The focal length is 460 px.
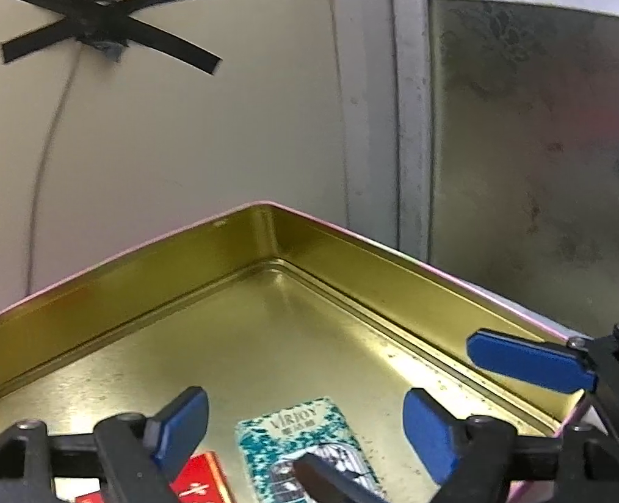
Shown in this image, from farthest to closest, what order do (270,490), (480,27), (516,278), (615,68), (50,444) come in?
(516,278), (480,27), (615,68), (270,490), (50,444)

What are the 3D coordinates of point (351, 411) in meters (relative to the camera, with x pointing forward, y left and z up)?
(0.268, -0.026, -0.098)

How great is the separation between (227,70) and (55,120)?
0.167 m

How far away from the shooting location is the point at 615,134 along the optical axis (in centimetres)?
33.4

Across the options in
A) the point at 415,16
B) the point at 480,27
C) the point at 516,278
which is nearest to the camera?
the point at 480,27

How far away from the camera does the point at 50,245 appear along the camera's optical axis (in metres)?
0.350

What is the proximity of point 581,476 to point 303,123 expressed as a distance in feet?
1.512

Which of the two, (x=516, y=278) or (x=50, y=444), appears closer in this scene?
(x=50, y=444)

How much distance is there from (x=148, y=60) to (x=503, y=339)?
34.9 centimetres

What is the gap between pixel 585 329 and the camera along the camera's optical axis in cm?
43.5

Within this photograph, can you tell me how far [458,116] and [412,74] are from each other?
0.068 m

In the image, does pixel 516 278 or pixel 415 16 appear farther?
pixel 516 278

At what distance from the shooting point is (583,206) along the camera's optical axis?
0.389 meters

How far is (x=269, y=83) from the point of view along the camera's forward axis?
1.453ft

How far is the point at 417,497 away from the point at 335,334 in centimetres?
14.7

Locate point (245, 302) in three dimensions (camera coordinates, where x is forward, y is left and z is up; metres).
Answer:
(0.381, 0.054, -0.043)

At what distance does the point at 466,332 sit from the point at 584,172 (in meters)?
0.236

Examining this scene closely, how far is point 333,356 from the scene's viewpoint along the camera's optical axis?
314 millimetres

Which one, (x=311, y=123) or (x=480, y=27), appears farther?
(x=311, y=123)

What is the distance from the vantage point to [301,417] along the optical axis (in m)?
0.232

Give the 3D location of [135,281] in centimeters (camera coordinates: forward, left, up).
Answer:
(35.2, 14.2, -2.2)

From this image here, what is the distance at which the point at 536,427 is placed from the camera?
8.95 inches

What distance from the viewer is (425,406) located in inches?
4.84
